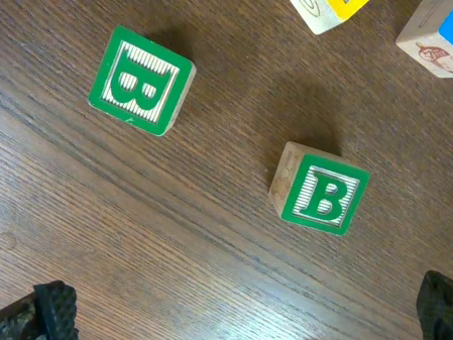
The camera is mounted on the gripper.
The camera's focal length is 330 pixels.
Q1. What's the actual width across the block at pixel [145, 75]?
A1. 3.1 centimetres.

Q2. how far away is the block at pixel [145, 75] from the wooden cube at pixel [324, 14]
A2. 7.2 centimetres.

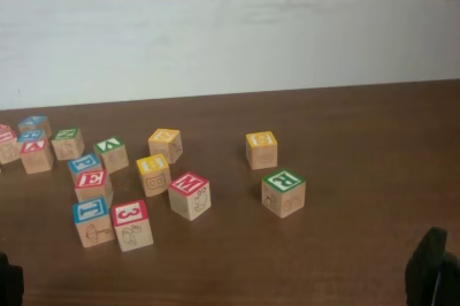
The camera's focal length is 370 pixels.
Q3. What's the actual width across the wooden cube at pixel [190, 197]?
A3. 4.6 centimetres.

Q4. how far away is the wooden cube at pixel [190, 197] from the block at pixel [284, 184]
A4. 8.9 centimetres.

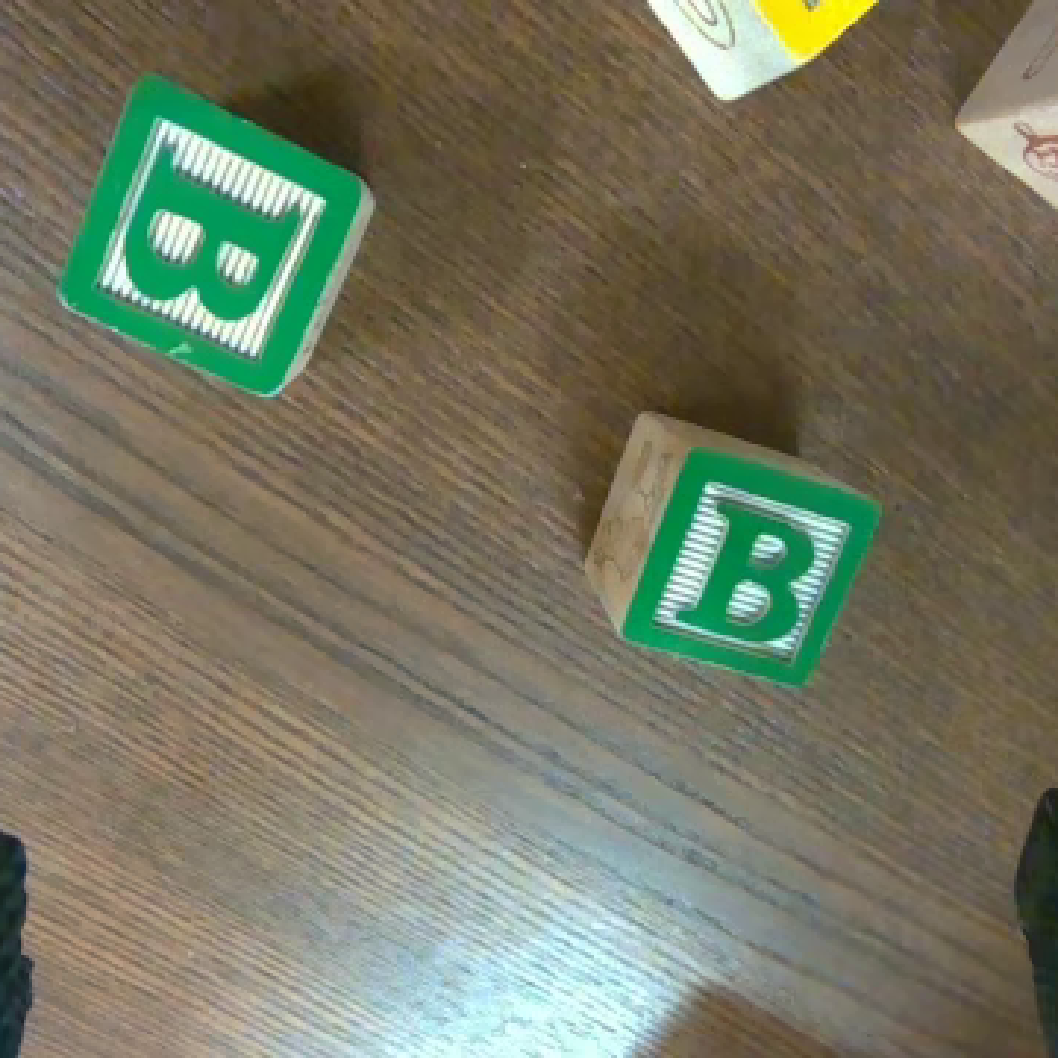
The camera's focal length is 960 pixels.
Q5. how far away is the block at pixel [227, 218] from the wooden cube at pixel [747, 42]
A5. 7.2 centimetres.

